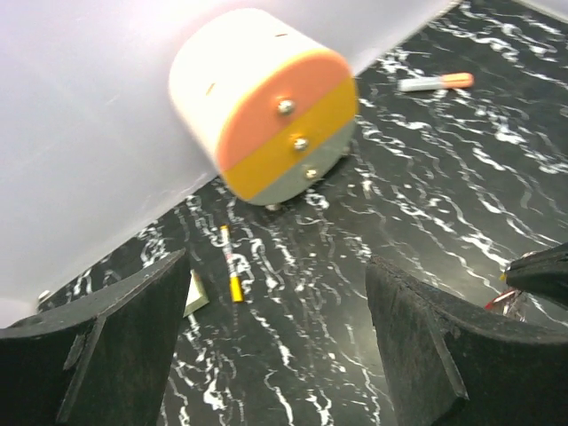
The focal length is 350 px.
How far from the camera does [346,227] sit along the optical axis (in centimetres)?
56.1

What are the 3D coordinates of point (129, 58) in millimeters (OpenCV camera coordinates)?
(-207, -219, 480)

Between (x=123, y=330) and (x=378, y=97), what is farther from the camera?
(x=378, y=97)

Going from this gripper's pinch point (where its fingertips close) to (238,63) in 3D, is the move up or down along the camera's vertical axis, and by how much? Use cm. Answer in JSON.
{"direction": "up", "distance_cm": 20.5}

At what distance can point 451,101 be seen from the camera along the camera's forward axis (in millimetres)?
601

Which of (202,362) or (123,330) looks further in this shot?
(202,362)

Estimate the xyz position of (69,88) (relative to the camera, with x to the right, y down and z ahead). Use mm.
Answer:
(-283, -173, 468)

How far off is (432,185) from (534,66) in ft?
0.920

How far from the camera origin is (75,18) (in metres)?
0.418

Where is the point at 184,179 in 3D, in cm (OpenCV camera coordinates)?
(-18.2, -6.9, 67.9)

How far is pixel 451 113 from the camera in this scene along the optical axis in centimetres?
59.2

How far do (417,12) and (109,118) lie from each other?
61.3 centimetres

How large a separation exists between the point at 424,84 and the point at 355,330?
445 millimetres

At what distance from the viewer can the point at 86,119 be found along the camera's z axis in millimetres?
508

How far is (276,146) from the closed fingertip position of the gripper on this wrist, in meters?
0.345

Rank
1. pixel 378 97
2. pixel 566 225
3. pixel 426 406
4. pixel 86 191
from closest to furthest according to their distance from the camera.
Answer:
pixel 426 406 → pixel 566 225 → pixel 86 191 → pixel 378 97

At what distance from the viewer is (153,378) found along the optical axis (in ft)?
0.357

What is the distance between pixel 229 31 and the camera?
46.2cm

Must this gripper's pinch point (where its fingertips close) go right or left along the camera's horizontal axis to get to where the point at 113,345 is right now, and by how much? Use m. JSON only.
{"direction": "left", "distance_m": 0.037}

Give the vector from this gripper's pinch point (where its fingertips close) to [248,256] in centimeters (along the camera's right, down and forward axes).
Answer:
(-4.7, 5.0, 44.3)

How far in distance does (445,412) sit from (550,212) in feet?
1.738

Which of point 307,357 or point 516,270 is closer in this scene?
point 516,270

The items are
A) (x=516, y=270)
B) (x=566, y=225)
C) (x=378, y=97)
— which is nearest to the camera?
(x=516, y=270)

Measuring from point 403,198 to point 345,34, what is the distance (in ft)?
1.072

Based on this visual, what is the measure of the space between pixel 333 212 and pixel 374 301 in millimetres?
451

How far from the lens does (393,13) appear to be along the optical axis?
2.161 ft

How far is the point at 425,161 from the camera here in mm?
568
